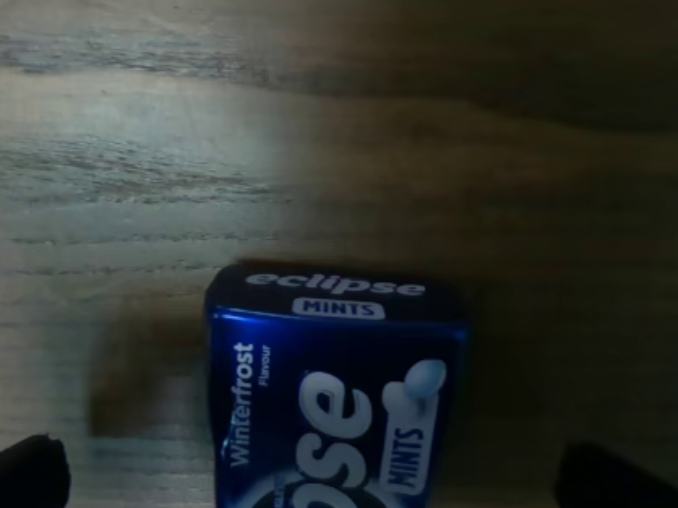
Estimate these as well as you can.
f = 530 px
How far are the tips of the gripper jaws from the blue mint box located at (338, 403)? Roughly is fine.
Answer:
~0.03 meters.
